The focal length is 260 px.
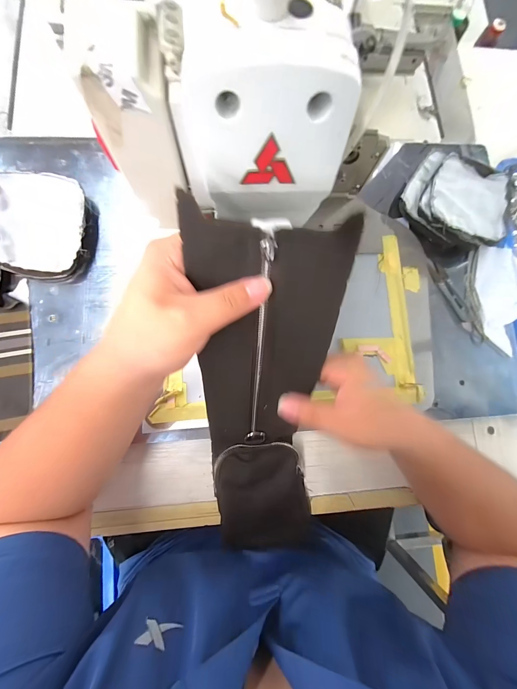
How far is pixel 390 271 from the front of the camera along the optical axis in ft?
1.294

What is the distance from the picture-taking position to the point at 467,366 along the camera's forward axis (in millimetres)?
386

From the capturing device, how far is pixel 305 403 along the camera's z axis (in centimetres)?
23.7

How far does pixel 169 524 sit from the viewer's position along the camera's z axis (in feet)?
1.116

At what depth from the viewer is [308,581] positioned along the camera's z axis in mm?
271

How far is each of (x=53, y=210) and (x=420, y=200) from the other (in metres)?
0.531

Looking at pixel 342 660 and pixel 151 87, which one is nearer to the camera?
pixel 151 87

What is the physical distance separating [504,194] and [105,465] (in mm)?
659

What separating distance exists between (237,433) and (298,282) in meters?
0.222

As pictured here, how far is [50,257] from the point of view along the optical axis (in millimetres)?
343

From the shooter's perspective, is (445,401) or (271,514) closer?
(271,514)

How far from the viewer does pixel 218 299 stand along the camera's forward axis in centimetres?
17.3

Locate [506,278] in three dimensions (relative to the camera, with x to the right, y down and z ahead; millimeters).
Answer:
(370, -98, 384)

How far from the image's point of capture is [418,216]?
400 millimetres

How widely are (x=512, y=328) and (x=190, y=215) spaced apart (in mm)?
506

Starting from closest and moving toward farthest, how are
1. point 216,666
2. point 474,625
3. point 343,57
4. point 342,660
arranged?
point 343,57, point 216,666, point 342,660, point 474,625

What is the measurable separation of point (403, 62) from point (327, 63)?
46.5cm

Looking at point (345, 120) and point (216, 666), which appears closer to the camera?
point (345, 120)

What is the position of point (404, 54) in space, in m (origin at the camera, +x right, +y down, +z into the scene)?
(0.229, -0.454, 0.403)

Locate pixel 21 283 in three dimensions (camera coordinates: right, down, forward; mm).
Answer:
(-326, -83, 353)

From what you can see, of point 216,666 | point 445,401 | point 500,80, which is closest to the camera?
point 216,666

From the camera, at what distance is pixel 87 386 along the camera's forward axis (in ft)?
0.629

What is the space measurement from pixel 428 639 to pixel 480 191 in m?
0.550
